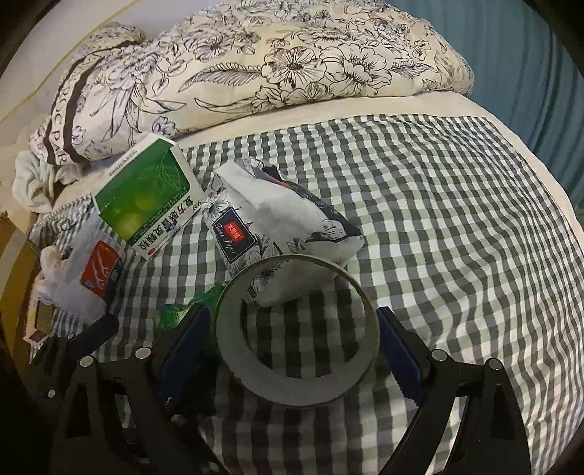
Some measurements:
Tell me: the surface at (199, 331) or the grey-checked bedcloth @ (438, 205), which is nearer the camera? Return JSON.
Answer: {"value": "surface at (199, 331)"}
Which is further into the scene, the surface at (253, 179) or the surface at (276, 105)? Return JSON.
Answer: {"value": "surface at (276, 105)"}
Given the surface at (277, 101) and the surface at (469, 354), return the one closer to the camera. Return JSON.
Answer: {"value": "surface at (469, 354)"}
